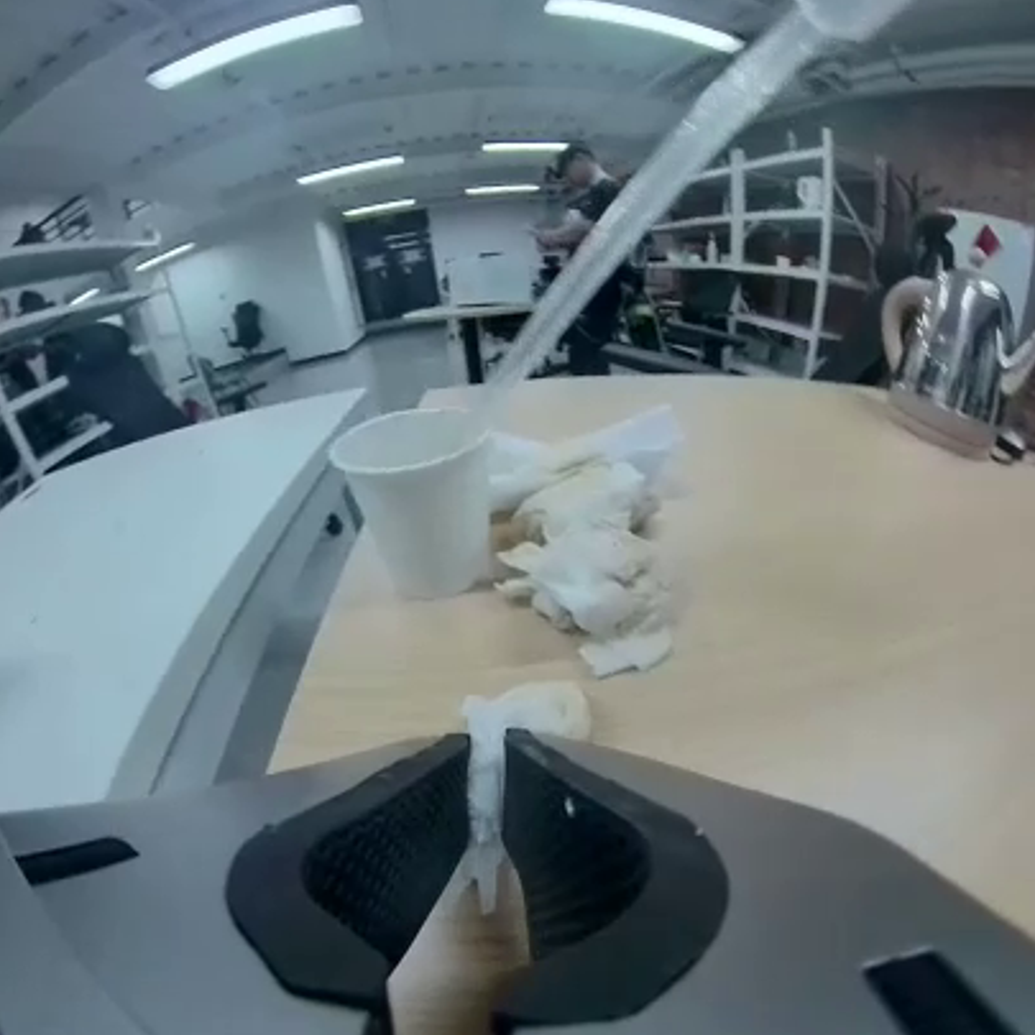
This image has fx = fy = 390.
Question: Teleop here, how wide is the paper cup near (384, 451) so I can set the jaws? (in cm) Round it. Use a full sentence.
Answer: A gripper closing on the paper cup near (384, 451) needs an opening of about 5 centimetres.

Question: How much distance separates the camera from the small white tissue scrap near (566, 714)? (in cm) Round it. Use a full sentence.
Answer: The distance from the camera to the small white tissue scrap near (566, 714) is 12 centimetres.

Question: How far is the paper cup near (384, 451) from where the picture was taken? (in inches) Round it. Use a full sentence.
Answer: From where the picture was taken, the paper cup near (384, 451) is about 7 inches away.

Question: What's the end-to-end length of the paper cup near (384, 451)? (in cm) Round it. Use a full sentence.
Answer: The overall length of the paper cup near (384, 451) works out to 9 centimetres.

